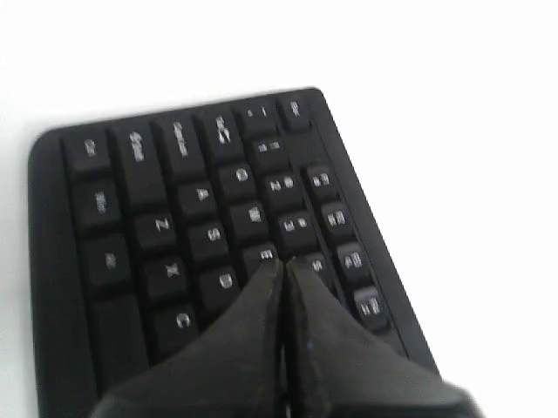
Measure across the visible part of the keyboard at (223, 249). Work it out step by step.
Physical span: about 14.2 cm
Edge pixels: (31, 274), (378, 229)
Span in pixels = sqrt((378 - 31)^2 + (274 - 229)^2) = 350 px
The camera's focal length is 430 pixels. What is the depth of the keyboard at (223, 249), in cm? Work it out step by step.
Distance from the camera = focal length * physical span / span in pixels = 430 * 14.2 / 350 = 17.4 cm
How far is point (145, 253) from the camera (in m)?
0.170
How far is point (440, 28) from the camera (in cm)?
28.5
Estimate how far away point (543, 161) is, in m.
0.256
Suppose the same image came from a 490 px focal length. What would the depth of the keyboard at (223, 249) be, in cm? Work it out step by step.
Distance from the camera = focal length * physical span / span in pixels = 490 * 14.2 / 350 = 19.9 cm
